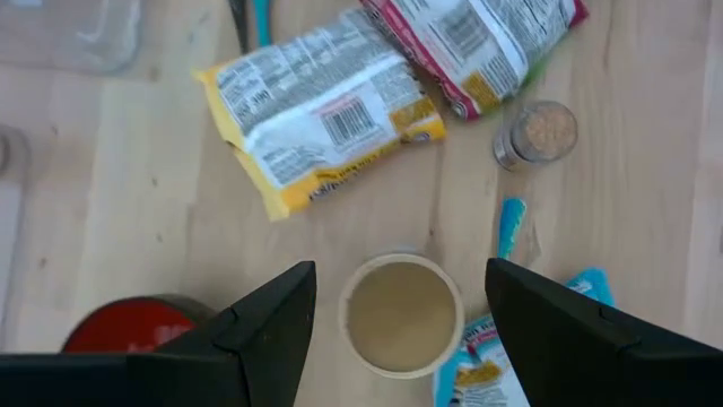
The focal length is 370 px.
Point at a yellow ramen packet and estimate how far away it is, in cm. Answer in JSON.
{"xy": [320, 103], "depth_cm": 24.2}
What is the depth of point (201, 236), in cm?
29.1
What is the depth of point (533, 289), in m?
0.082
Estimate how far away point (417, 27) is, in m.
0.229
